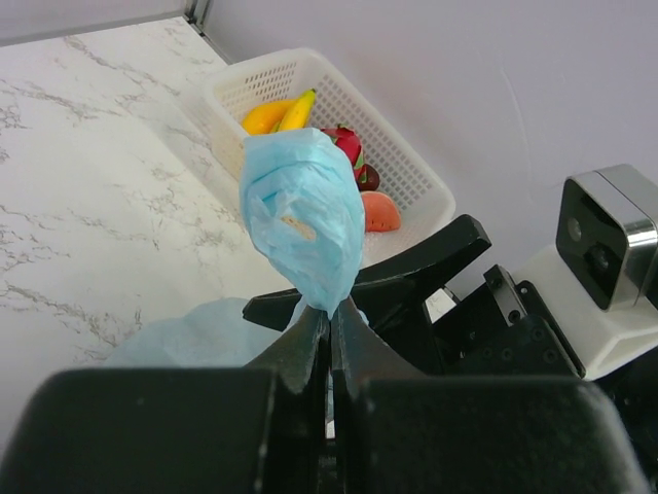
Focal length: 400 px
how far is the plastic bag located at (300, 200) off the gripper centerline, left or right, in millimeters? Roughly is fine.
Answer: left 9 millimeters
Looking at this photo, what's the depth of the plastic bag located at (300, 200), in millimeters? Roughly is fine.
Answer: 122 millimeters
